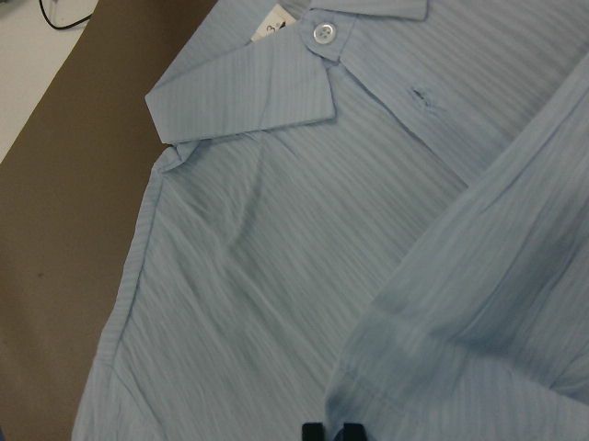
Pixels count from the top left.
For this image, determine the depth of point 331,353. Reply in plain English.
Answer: In this image, the depth of point 331,353 is roughly 21.5 centimetres.
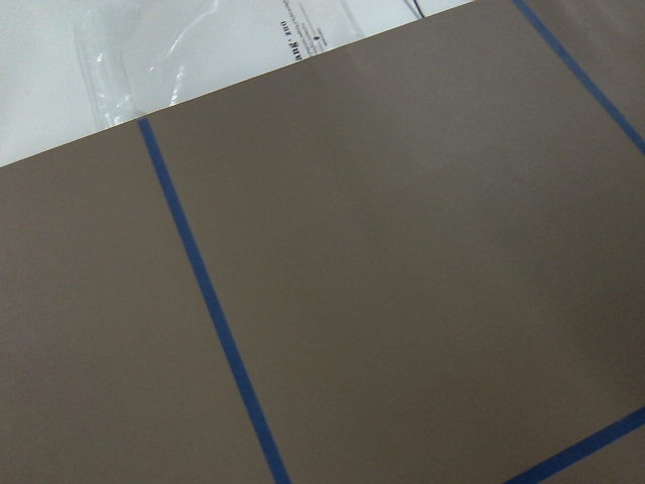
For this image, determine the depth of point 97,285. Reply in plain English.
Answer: In this image, the depth of point 97,285 is roughly 37.3 centimetres.
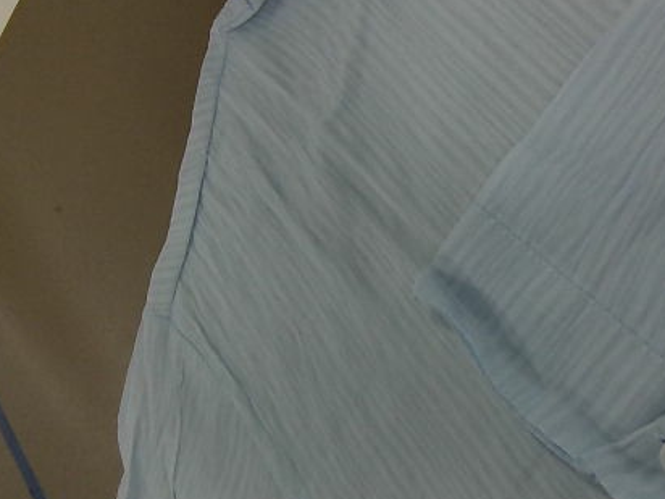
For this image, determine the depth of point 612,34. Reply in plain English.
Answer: In this image, the depth of point 612,34 is roughly 24.0 centimetres.
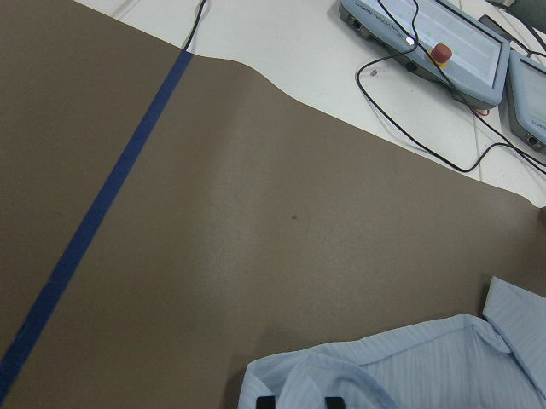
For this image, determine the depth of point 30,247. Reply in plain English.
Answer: In this image, the depth of point 30,247 is roughly 21.2 centimetres.
